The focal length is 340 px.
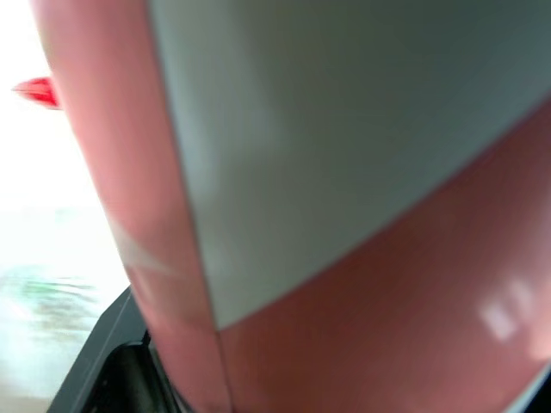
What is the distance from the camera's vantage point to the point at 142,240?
0.061 m

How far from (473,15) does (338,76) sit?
0.030 metres

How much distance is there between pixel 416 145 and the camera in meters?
0.068

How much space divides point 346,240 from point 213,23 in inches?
2.09

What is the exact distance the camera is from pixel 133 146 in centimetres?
5.8

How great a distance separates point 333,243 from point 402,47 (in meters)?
0.040

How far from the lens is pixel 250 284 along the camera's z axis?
0.060 m

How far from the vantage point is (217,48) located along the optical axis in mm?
70

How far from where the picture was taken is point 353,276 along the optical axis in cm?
6.1

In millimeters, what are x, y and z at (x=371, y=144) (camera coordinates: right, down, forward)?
(18, -12, 64)

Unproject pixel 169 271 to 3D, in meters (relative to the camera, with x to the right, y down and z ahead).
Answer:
(-0.020, 0.012, 0.062)

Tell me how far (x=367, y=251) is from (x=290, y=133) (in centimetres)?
2.6

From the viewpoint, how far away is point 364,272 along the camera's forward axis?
0.201 ft

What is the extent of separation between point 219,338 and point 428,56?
2.60 inches

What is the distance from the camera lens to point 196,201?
0.198 ft

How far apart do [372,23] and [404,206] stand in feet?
0.116

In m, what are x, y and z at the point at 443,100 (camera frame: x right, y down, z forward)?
(0.034, -0.022, 0.068)

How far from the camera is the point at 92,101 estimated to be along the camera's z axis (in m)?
0.061
